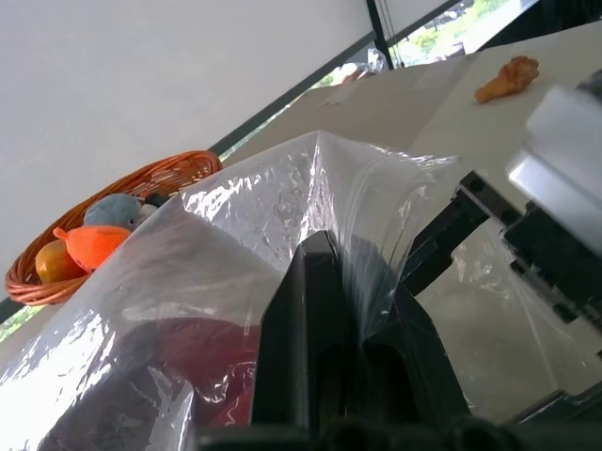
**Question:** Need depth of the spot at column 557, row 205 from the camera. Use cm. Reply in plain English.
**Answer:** The camera sees the spot at column 557, row 205 at a depth of 9.3 cm.

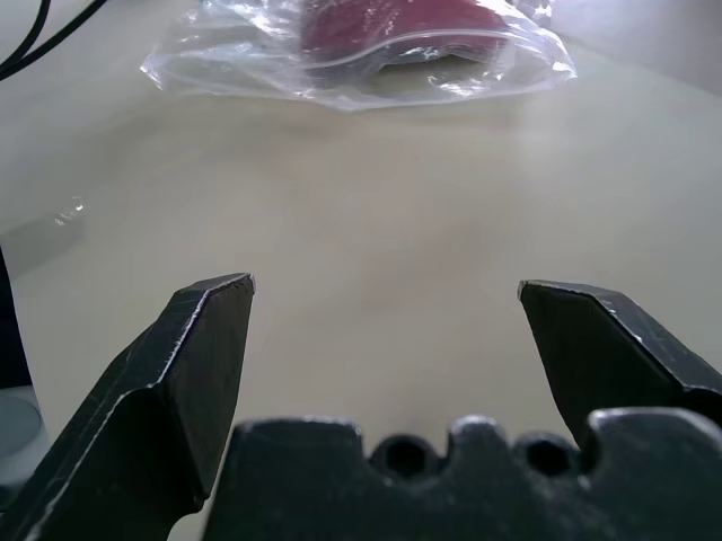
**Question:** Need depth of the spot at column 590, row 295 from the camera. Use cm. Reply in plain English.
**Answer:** The camera sees the spot at column 590, row 295 at a depth of 7.5 cm.

